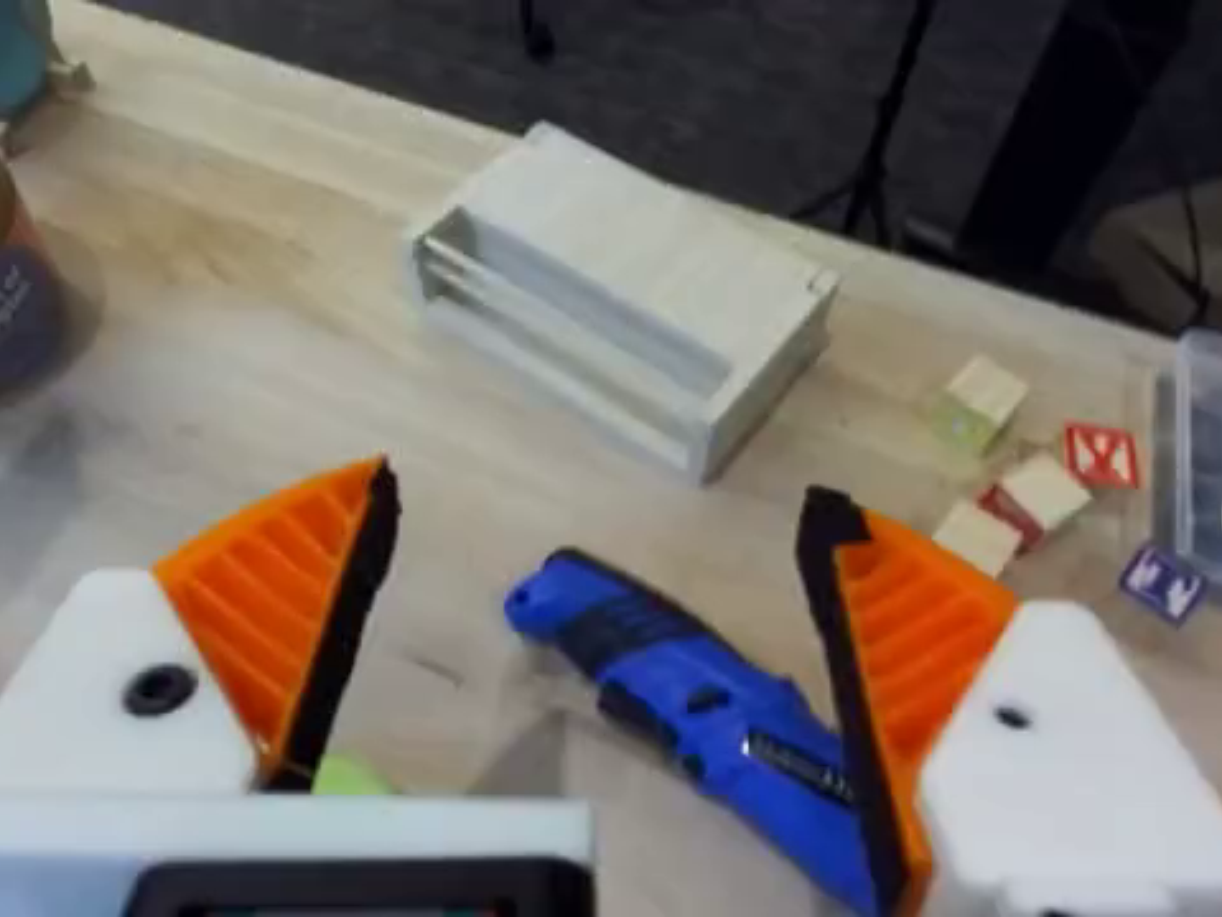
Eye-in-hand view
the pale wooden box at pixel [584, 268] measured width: 4.8 inches
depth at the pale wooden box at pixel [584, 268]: 17.4 inches
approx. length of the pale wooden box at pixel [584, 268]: 7.5 inches
